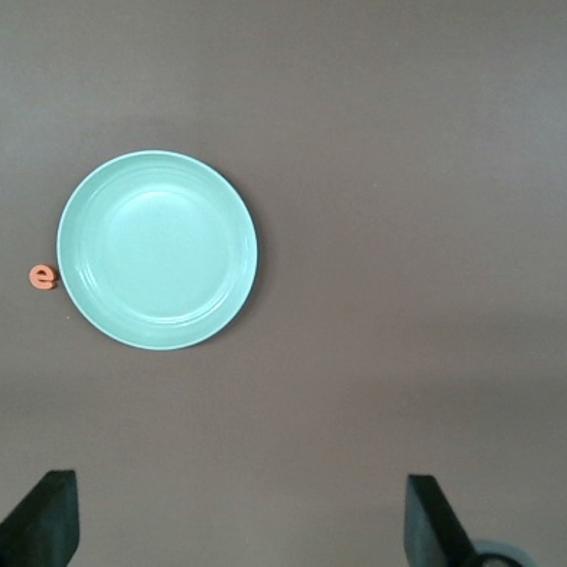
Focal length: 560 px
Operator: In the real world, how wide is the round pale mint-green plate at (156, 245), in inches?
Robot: 7.8 inches
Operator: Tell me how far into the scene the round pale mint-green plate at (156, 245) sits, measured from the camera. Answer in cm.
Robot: 57.4 centimeters
